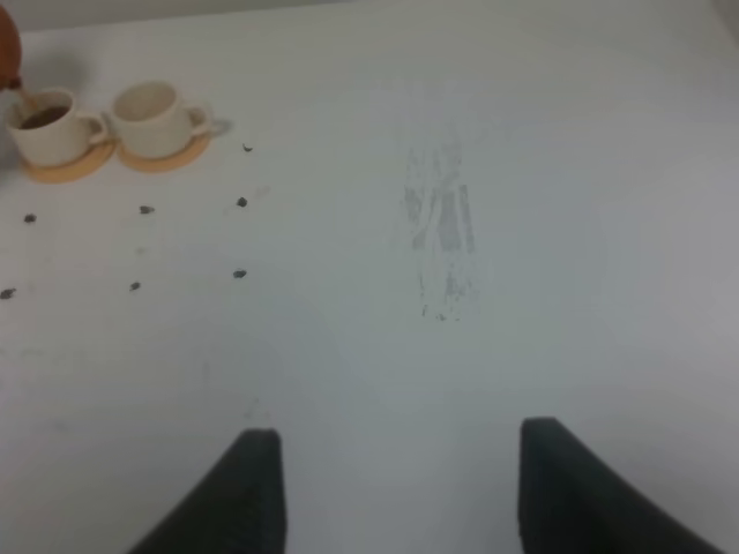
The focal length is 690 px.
### How far away from the viewer does the spot at (99, 140) sit? Roughly is fine.
about 56 cm

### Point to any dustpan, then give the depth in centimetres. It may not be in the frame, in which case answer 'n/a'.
n/a

### Can the camera see the cups right now?
yes

### How far from the camera would you say the spot at (194, 128) is? Roughly is fine.
about 56 cm

